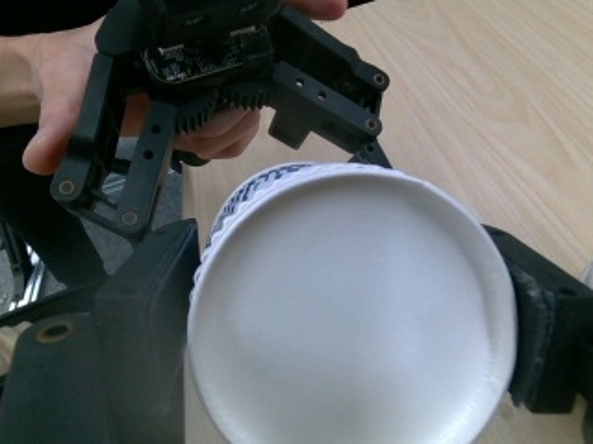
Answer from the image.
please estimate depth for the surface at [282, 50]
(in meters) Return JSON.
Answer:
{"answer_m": 0.170}
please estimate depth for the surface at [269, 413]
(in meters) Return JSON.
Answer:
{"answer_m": 0.076}
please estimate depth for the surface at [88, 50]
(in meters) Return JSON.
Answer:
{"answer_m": 0.182}
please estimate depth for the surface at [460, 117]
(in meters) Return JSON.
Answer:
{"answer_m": 0.298}
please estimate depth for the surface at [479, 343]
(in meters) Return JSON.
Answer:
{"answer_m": 0.078}
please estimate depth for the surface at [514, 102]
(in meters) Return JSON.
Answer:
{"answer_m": 0.295}
